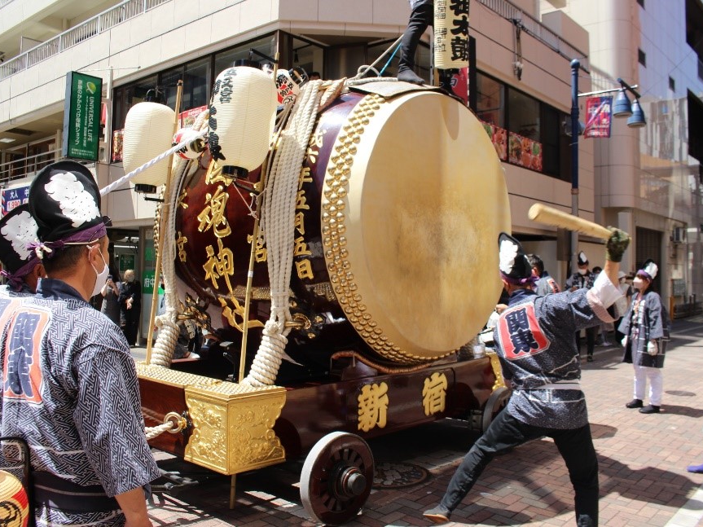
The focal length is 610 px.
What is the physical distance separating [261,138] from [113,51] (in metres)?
10.8

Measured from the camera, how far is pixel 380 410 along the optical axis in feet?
13.7

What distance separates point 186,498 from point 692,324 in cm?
1918

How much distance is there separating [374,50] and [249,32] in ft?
6.87

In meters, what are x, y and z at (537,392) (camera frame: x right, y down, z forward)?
(1.05, 0.73, 3.45)

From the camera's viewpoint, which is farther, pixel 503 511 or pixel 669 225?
pixel 669 225

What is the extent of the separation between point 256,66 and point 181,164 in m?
0.93

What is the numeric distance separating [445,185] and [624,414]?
4.20m

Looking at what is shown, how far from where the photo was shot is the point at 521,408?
137 inches

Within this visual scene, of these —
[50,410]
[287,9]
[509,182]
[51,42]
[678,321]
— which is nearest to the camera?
[50,410]

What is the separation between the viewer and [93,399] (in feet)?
5.69

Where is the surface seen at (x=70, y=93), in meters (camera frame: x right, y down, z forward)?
(-5.30, -3.21, 11.66)

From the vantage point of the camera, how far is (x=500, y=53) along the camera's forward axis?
40.1 ft

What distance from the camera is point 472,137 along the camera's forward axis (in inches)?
180

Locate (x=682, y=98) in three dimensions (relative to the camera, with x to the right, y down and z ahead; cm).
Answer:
(1177, -588, 2152)

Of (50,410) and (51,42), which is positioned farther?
(51,42)

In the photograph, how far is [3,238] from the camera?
8.34 feet

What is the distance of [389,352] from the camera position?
158 inches

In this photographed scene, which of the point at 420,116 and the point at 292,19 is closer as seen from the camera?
the point at 420,116

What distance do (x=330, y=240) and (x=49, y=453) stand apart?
212cm

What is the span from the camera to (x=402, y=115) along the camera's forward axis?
12.8 ft

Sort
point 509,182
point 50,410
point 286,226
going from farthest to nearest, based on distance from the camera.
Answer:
point 509,182, point 286,226, point 50,410

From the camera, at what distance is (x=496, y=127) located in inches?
488
